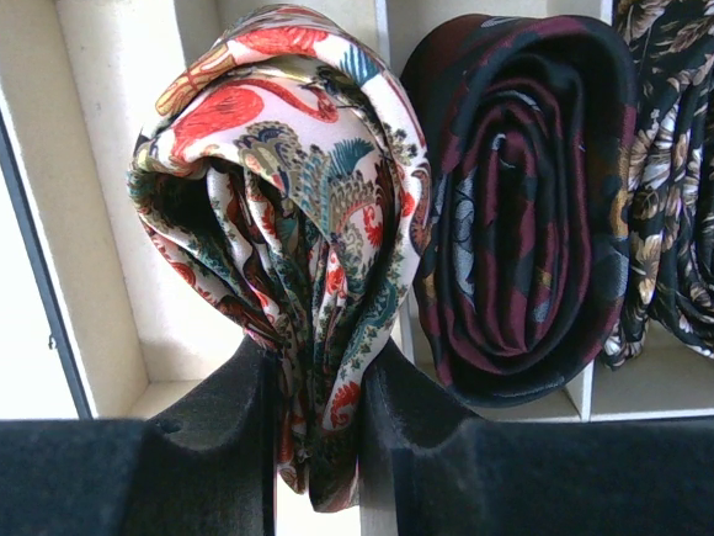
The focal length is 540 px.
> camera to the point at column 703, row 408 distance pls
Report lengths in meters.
0.185 m
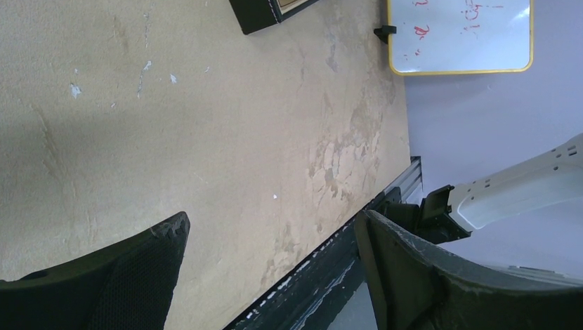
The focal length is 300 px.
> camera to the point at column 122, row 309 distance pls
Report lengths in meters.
0.091 m
